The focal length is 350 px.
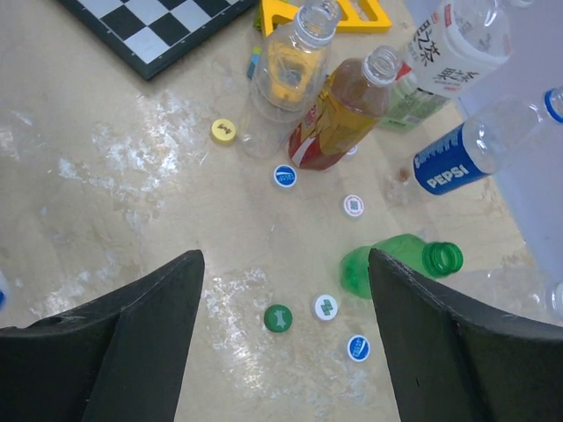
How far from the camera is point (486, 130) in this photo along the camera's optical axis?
32.6cm

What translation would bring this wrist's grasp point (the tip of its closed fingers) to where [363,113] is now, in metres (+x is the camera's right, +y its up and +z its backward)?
(0.070, 0.112, -0.167)

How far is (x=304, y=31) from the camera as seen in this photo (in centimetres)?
25.0

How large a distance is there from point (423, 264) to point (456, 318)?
24.1cm

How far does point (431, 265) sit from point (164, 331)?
0.250 metres

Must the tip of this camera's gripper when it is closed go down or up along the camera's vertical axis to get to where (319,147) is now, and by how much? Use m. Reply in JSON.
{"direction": "up", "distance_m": 0.093}

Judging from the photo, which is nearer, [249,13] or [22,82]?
[22,82]

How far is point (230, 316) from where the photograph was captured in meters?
0.370

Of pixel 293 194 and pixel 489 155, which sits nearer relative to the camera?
pixel 489 155

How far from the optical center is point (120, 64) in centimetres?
39.8

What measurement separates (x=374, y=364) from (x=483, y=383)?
382 mm

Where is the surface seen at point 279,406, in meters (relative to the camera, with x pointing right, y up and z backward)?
(-0.010, -0.202, -0.364)

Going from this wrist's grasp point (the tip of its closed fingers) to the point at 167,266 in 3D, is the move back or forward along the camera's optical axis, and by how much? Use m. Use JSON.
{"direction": "back", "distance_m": 0.029}

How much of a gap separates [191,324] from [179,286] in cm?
2.2

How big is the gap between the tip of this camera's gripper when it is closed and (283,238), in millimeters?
262

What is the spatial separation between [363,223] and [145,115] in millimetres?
295

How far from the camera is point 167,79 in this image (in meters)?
0.412

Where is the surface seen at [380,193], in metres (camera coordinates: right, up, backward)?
(0.125, 0.031, -0.471)

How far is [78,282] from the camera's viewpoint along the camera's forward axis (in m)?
0.333

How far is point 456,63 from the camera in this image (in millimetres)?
362

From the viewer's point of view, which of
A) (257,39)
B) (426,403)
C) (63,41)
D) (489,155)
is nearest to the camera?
(426,403)

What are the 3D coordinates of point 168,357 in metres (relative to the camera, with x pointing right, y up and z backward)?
(-0.037, -0.044, -0.107)

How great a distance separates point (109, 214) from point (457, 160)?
365mm

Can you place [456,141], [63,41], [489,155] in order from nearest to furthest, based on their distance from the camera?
[489,155], [456,141], [63,41]

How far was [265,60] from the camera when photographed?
11.31 inches

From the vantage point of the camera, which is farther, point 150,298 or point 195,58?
point 195,58

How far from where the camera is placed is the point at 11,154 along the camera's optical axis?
341 mm
